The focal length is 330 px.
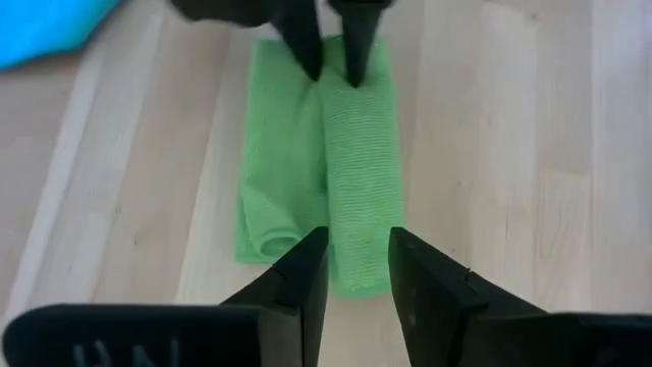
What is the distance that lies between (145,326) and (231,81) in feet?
0.72

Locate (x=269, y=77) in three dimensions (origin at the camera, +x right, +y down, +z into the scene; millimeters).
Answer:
(-39, -71, 216)

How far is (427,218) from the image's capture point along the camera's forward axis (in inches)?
8.89

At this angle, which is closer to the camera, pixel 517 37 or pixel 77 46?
pixel 77 46

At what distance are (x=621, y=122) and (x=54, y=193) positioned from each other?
1.340 feet

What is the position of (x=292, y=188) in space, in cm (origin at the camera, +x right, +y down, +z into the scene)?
(-2.2, 0.1, 20.4)

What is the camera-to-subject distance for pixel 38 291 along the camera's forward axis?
194mm

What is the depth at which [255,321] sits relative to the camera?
3.5cm

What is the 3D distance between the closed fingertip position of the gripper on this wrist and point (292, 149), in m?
0.11

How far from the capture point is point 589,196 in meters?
0.24

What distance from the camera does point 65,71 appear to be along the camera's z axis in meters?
0.22

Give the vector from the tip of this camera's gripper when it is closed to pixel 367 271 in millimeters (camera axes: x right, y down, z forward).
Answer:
(11, 27, 69)

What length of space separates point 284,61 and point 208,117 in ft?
0.21

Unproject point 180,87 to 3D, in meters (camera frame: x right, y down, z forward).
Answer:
(-0.102, -0.069, 0.225)

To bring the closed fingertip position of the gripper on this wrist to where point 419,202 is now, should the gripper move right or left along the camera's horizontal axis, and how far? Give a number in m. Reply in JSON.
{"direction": "right", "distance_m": 0.052}

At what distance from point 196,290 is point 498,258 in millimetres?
201

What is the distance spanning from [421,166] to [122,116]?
20.5 centimetres

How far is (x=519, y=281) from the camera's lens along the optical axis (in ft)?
0.73

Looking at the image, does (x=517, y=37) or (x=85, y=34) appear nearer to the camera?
(x=85, y=34)

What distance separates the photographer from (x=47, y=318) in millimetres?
35

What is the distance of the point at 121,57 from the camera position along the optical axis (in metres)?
0.23

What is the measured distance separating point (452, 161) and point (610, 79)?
156 mm

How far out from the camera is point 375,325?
210mm

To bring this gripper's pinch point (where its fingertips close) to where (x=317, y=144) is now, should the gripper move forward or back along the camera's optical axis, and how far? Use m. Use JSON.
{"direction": "forward", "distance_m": 0.100}
